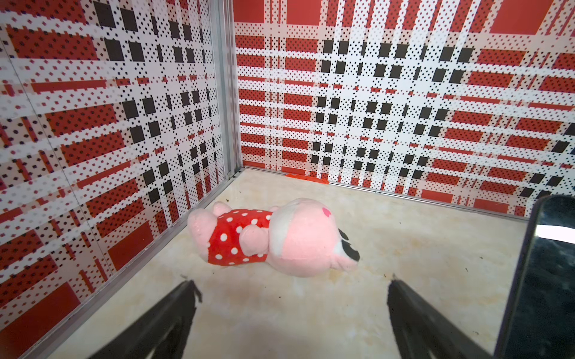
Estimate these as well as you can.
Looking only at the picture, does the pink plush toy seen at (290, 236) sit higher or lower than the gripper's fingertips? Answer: higher
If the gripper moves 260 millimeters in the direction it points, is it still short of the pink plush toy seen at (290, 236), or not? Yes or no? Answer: no
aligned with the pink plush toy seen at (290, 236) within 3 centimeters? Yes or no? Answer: no
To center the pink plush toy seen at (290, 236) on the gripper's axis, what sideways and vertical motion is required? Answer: right: 1 millimeter, down: 67 millimeters
